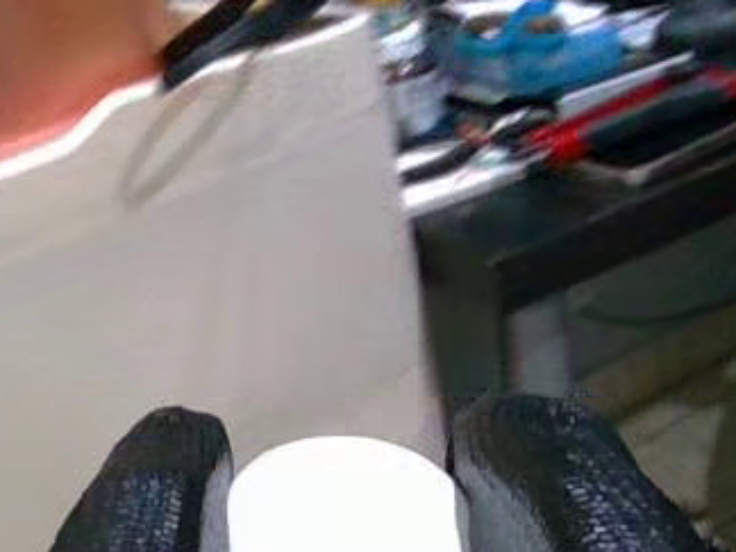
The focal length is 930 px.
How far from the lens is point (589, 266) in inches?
18.85

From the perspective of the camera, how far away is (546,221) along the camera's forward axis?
0.479 m

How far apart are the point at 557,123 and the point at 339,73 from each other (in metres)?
0.151

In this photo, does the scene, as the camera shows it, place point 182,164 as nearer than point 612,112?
Yes

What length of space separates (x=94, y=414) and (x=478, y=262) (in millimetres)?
200

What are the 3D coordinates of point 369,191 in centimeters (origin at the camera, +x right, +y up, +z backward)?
(0.0, 4.0, -46.0)

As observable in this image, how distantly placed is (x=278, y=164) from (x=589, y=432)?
35.8 cm

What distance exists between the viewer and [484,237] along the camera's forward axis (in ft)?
1.565

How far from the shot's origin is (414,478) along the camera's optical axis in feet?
0.325

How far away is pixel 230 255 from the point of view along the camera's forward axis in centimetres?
43.1

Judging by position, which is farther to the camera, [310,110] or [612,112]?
[612,112]

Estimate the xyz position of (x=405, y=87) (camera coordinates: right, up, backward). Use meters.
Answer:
(0.022, 0.116, -0.590)

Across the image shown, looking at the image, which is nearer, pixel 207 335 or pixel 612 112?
pixel 207 335

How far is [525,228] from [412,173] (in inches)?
3.31

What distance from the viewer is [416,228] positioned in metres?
0.503

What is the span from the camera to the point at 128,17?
437 mm

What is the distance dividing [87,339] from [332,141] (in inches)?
5.79

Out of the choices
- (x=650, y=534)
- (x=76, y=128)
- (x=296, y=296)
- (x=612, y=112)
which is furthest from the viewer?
(x=612, y=112)

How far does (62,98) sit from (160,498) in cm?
36.8

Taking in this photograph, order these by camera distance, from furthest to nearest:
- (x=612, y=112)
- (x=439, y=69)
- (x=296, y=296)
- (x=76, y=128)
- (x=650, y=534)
1. (x=439, y=69)
2. (x=612, y=112)
3. (x=296, y=296)
4. (x=76, y=128)
5. (x=650, y=534)

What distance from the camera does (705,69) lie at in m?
0.555

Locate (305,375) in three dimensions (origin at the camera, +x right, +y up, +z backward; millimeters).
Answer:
(-33, -52, -470)

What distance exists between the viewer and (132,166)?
39.7 centimetres
